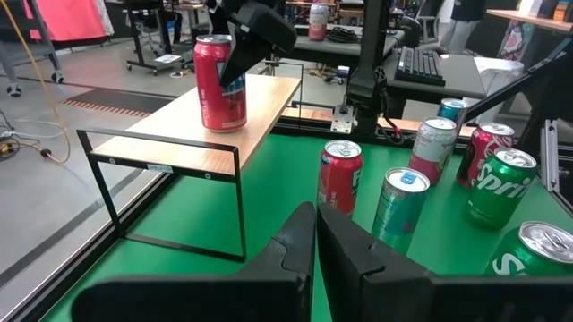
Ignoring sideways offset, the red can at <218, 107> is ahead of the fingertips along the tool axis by 29.1 centimetres.
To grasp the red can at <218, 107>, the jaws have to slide left.
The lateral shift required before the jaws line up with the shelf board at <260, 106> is 6.2 centimetres left.
